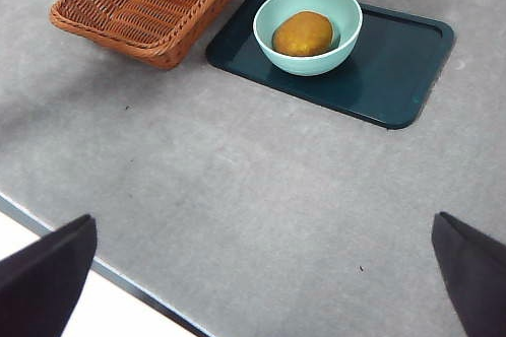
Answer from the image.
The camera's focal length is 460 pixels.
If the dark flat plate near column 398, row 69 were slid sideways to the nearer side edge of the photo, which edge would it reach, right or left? right
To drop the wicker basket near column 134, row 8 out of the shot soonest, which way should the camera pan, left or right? right
